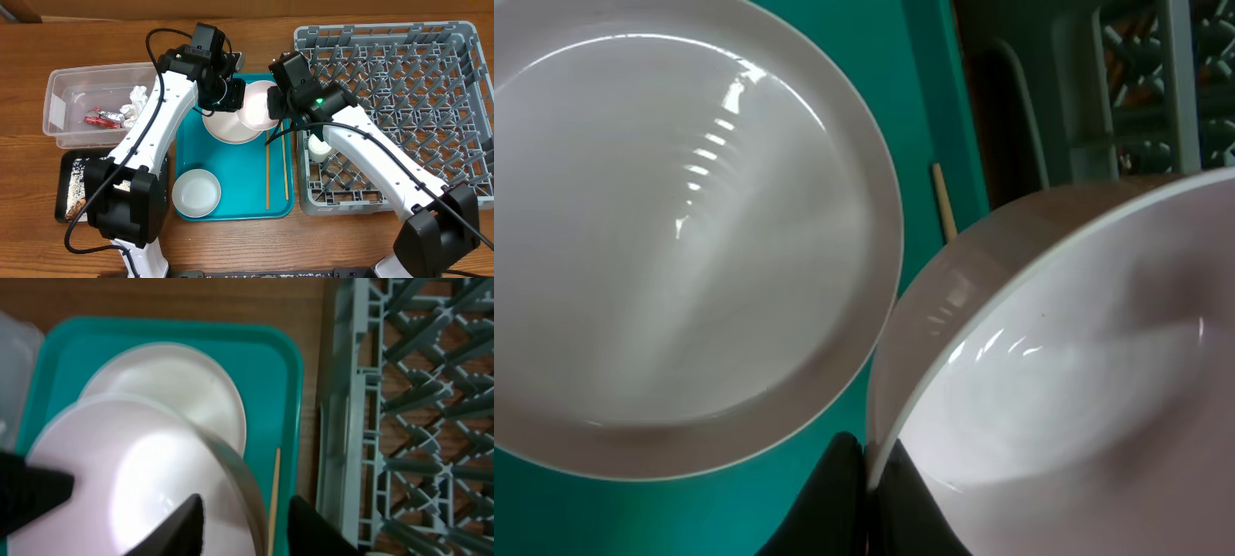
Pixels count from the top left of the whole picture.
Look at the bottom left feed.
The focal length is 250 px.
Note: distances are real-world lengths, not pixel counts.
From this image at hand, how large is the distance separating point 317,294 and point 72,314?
11.71 inches

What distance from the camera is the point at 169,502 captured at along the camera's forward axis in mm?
132

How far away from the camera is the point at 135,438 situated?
5.04 inches

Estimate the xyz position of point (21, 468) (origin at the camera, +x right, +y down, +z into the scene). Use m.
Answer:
(-0.092, 0.021, 0.102)

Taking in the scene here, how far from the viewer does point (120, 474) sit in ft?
0.442

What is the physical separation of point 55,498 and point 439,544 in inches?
10.59

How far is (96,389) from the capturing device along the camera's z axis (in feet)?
0.930

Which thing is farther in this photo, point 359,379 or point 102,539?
point 359,379

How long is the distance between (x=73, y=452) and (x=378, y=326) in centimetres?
27.5

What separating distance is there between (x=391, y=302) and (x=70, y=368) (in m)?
0.364

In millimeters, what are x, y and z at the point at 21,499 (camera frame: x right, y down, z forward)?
(-93, 35, 104)

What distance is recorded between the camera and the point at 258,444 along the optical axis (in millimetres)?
259

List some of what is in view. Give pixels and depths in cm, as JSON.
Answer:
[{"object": "bowl", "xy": [132, 479], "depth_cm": 13.5}]

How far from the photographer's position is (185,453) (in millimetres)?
127

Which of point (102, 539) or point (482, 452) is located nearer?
point (102, 539)

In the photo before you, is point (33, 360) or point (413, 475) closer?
point (413, 475)

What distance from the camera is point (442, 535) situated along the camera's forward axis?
0.214m

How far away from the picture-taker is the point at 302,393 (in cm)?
26.3
